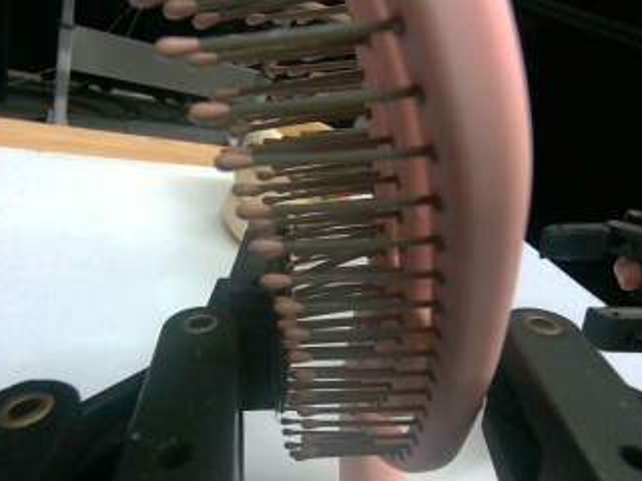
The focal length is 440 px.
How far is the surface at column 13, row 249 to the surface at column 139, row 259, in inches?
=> 3.0 inches.
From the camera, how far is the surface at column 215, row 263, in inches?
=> 13.1 inches.
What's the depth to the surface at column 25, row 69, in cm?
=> 172.5 centimeters.
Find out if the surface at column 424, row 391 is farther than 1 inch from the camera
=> Yes.
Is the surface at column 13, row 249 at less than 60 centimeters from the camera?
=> Yes.
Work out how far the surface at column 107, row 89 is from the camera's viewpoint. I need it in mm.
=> 1971 millimeters.
